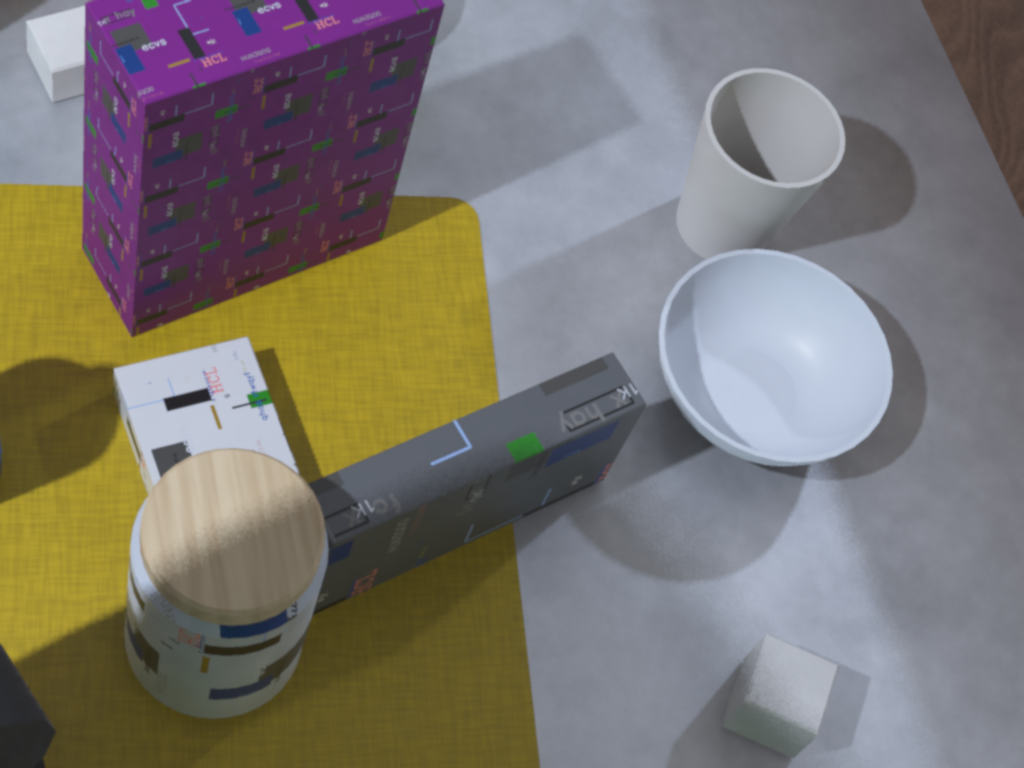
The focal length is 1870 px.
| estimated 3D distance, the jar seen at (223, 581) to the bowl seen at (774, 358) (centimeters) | 40.6 |
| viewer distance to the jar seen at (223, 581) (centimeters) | 81.2 |
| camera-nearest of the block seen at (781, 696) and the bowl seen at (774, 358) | block |
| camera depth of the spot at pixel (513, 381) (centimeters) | 105.0 |
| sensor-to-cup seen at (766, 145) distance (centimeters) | 110.8 |
